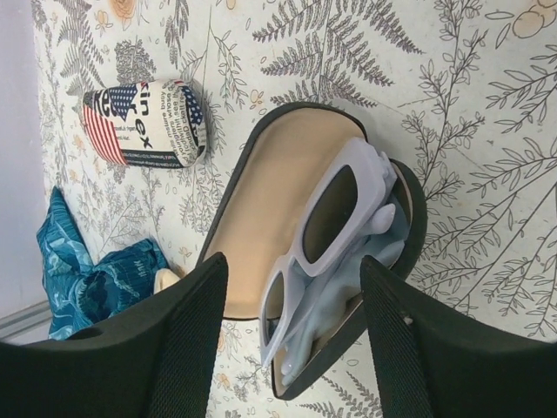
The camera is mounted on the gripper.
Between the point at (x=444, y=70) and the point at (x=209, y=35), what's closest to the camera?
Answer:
the point at (x=444, y=70)
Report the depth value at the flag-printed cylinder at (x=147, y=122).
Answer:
24.9 centimeters
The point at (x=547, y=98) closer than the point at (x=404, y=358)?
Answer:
no
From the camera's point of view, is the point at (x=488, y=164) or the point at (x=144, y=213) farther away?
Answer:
the point at (x=144, y=213)
